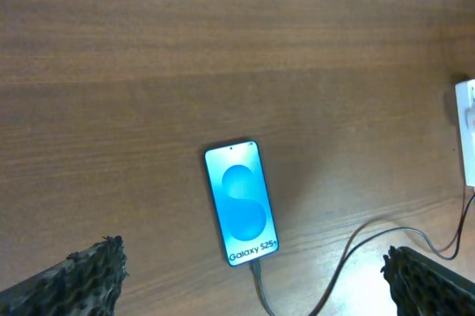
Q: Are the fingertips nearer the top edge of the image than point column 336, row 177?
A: no
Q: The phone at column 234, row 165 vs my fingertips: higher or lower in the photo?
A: higher
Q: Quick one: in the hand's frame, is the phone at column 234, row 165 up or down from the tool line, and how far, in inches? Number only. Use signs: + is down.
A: 4.0
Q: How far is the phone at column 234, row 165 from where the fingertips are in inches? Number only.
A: 11.2
